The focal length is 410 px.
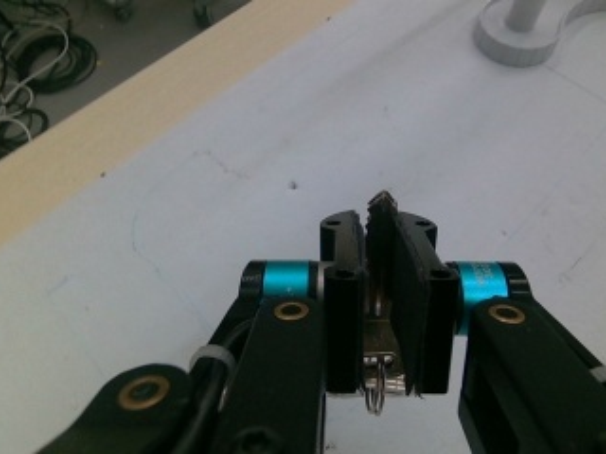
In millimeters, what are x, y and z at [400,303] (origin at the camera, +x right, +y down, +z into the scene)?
(22, 17, 92)

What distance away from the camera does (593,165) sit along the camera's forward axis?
0.787ft

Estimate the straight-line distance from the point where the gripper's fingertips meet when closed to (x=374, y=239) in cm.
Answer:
0.4

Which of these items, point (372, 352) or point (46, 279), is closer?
point (372, 352)

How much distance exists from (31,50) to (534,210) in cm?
147.6

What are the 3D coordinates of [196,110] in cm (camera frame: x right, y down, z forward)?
(-7.2, -7.9, 28.3)

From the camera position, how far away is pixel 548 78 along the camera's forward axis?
27.2 cm

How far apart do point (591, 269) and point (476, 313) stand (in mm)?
193

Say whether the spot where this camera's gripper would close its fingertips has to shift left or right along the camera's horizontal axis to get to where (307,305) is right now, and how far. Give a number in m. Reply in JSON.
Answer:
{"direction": "left", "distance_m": 0.018}

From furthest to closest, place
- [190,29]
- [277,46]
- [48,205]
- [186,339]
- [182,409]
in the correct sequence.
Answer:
[190,29], [277,46], [48,205], [186,339], [182,409]

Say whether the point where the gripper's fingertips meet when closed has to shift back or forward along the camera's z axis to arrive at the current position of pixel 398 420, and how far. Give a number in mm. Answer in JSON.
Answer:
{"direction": "forward", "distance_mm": 80}

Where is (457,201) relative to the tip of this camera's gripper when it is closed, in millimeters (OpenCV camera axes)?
(73, -21, 126)

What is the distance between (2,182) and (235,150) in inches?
6.37

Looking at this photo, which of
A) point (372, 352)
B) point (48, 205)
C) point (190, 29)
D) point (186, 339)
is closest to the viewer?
point (372, 352)

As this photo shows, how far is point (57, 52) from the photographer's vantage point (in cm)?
124.8

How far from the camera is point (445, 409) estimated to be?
0.191 metres

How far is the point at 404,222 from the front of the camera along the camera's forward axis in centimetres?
10.5

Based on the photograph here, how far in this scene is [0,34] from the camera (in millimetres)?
1254

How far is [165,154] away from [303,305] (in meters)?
0.226

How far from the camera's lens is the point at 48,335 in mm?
224

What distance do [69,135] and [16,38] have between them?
1.276m

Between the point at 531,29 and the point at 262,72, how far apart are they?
0.192 m

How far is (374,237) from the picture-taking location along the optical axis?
114 millimetres

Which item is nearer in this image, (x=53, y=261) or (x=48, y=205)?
(x=53, y=261)

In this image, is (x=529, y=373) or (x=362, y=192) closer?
(x=529, y=373)

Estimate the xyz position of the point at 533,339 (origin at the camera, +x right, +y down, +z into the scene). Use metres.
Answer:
(0.036, 0.018, 0.061)

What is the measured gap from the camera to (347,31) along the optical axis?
30.5 cm
